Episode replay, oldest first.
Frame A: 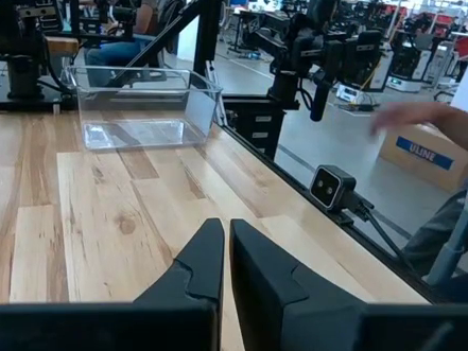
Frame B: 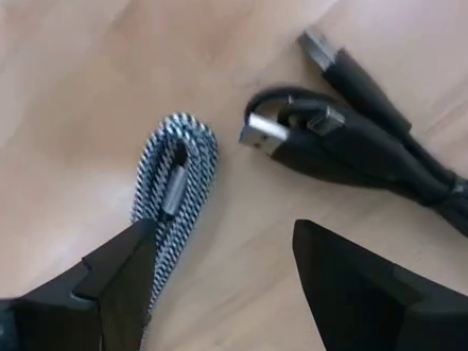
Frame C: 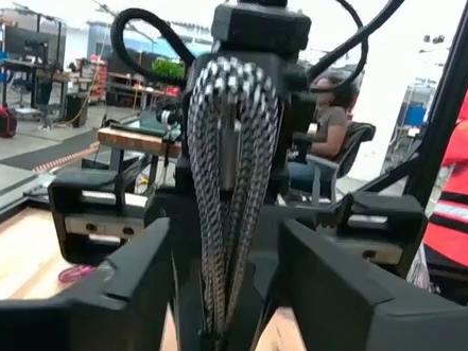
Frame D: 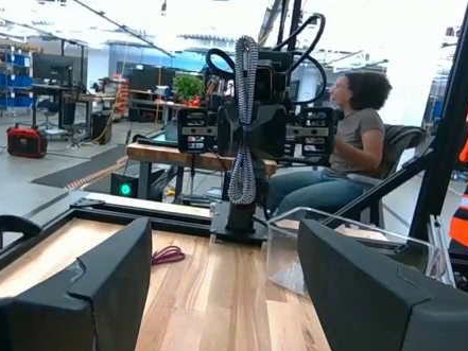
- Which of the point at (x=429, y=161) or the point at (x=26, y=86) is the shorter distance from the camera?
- The point at (x=429, y=161)
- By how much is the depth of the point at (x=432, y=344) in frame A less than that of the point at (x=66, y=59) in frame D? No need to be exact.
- 198 inches
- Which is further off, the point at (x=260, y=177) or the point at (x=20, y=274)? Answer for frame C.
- The point at (x=20, y=274)
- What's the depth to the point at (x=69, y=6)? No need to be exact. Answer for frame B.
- 4 inches
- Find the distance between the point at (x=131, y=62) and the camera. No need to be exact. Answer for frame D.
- 208 inches
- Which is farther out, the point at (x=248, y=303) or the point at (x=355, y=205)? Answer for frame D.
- The point at (x=355, y=205)
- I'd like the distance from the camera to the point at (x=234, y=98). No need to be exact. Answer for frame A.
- 34 inches
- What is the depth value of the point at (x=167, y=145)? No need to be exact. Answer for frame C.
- 68 inches
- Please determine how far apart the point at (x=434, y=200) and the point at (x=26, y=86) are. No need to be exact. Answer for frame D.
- 237 inches
